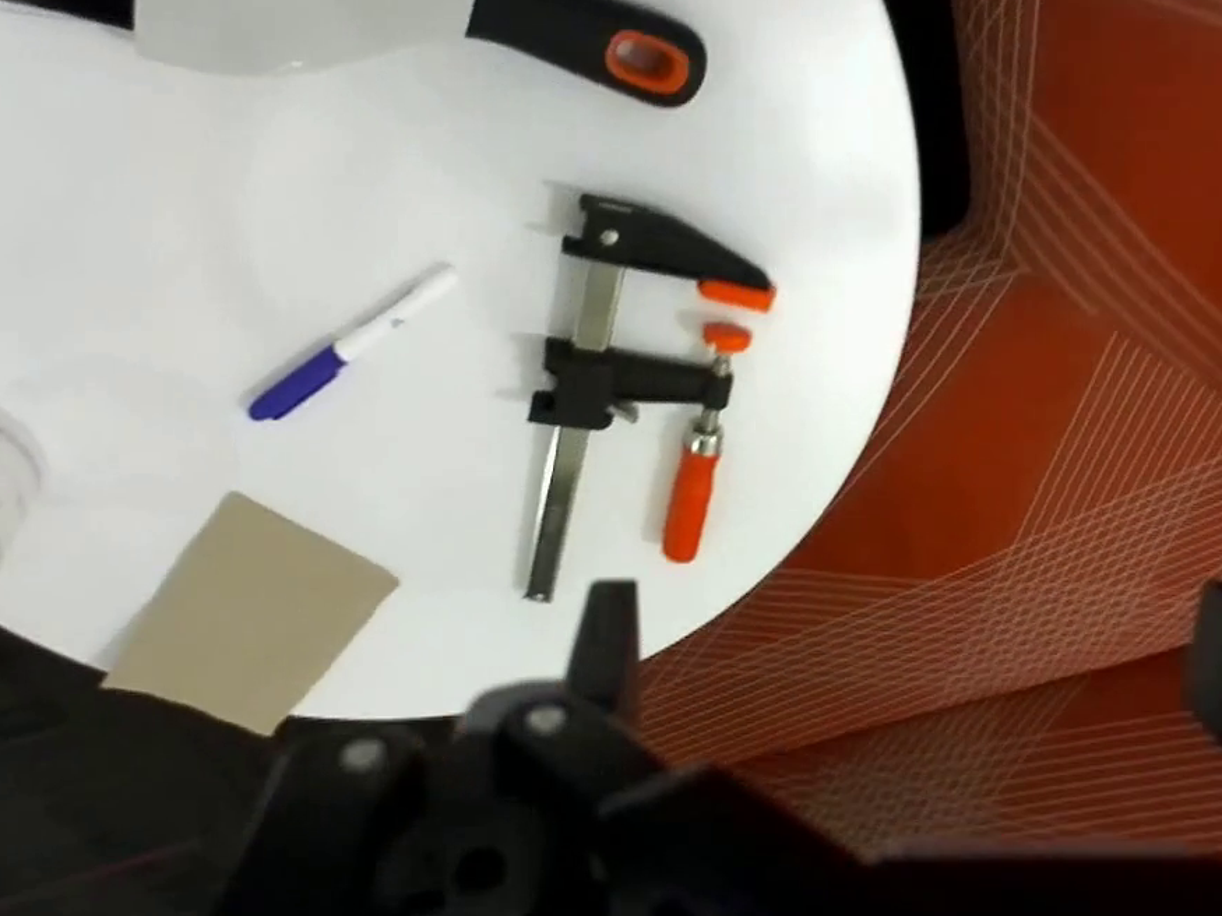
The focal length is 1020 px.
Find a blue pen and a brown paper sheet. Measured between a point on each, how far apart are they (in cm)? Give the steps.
Blue pen: pixel (303, 381), depth ≈ 53.2 cm
Brown paper sheet: pixel (254, 615), depth ≈ 62.0 cm
Gap in the image plane ≈ 14.6 cm
Depth gap = 62.0 - 53.2 = 8.8 cm
Total distance = sqrt(gap in the image plane^2 + depth gap^2) = sqrt(14.6^2 + 8.8^2) = 17.0 cm
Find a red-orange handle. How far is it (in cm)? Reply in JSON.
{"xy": [689, 503], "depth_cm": 60.1}
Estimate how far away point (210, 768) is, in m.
1.738
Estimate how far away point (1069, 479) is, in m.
1.015
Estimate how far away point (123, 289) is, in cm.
49.8
